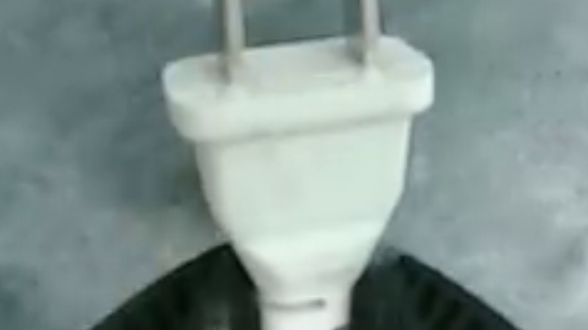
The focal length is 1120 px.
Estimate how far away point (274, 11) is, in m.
0.149
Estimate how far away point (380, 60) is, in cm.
11.6
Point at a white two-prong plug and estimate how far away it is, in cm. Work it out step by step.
Position in the image: (298, 100)
Opposite edges: (205, 189), (411, 124)
Apparent size = √((411 − 205)² + (189 − 124)²) = 216 px
Real size ≈ 2.2 cm
Distance from the camera = focal length × real size ÷ apparent size = 1120 × 2.2 ÷ 216 = 11.4 cm
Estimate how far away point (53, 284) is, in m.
0.151
